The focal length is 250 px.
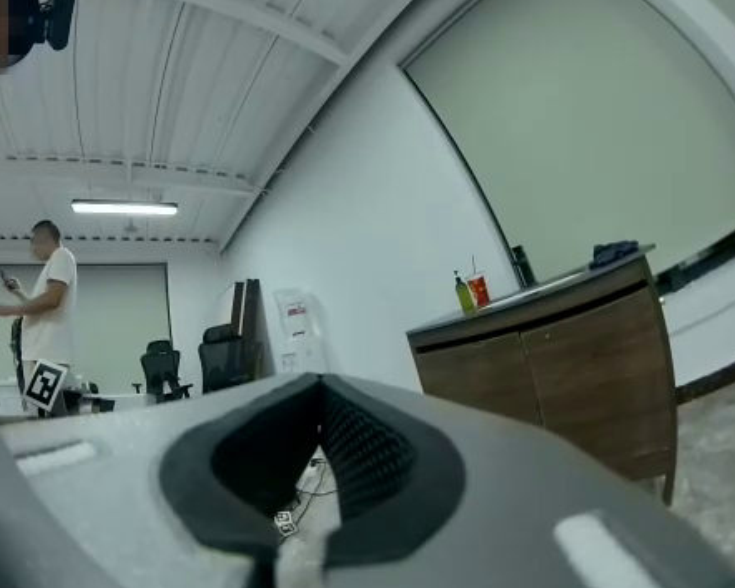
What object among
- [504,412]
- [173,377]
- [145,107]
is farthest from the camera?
[173,377]

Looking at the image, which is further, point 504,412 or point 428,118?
point 428,118

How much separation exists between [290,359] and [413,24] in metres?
2.875

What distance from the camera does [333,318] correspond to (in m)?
2.171

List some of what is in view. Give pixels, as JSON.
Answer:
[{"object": "cabinet", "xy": [567, 357]}, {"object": "person", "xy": [35, 293]}]

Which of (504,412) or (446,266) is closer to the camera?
(504,412)

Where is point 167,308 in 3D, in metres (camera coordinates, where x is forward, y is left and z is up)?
(3.361, 3.259, -0.355)

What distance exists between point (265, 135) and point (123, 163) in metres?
1.632

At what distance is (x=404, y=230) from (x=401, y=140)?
0.637 metres

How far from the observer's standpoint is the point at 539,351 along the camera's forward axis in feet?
2.227

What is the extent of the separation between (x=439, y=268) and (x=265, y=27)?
198.1cm

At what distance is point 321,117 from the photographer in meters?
2.024

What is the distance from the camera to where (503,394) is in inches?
29.91

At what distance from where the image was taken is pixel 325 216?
6.999 ft

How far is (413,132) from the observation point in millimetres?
1473

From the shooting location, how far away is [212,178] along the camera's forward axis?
238.2 cm

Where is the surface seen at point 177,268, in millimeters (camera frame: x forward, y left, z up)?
(3518, 3239, 344)

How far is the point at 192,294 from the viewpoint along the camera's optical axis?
3.636m
